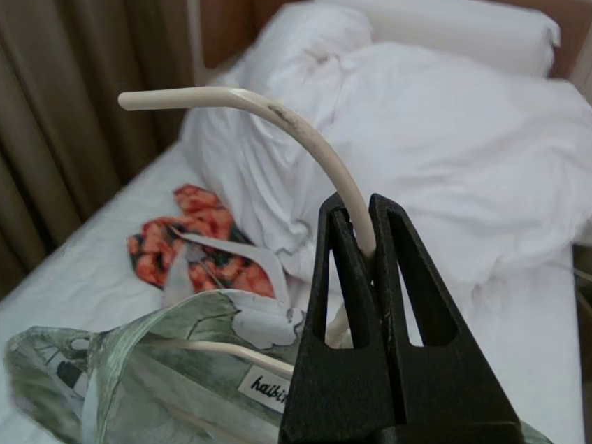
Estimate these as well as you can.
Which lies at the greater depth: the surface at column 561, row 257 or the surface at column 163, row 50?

The surface at column 163, row 50

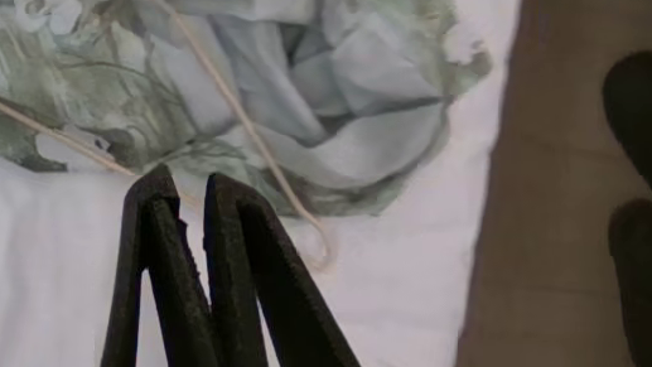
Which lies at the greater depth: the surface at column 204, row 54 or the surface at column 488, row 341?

The surface at column 488, row 341

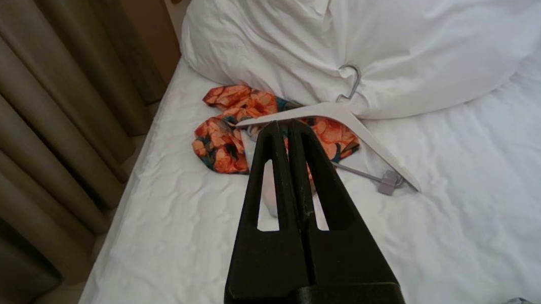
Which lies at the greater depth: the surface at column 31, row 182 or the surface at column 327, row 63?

The surface at column 31, row 182

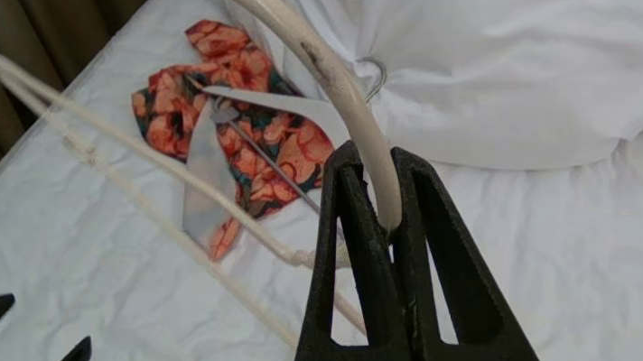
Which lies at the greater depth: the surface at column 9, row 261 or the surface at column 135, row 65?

The surface at column 135, row 65

